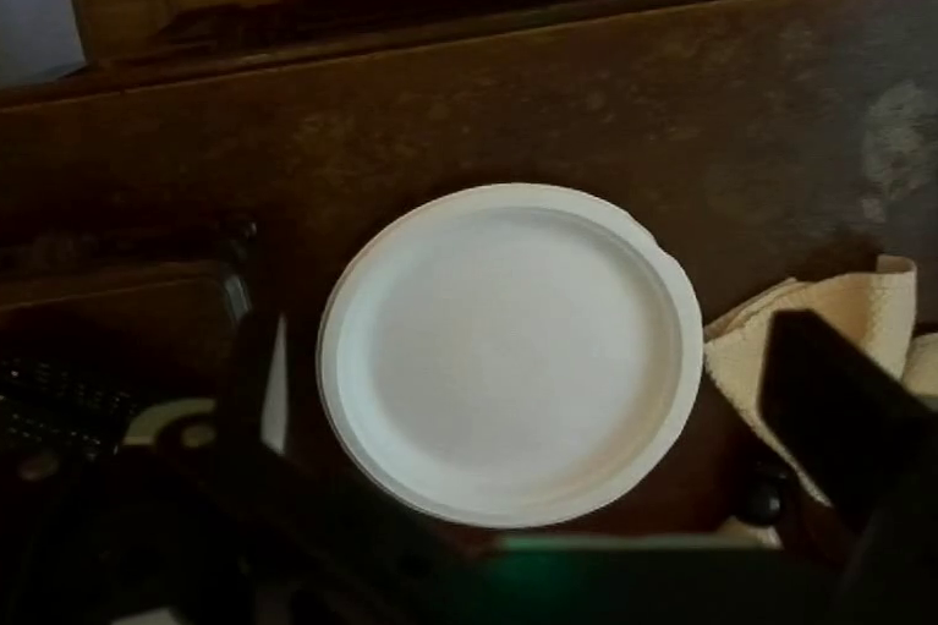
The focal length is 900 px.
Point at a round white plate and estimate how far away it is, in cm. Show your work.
Position in the image: (509, 356)
Edges: (319, 355), (701, 355)
Size in pixels = 701 - 319 = 382 px
True size: about 25.5 cm
Depth = focal length * true size / size in pixels = 900 * 25.5 / 382 = 60.1 cm
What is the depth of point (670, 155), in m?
0.579
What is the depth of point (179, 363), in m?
0.505
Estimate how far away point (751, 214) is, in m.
0.590
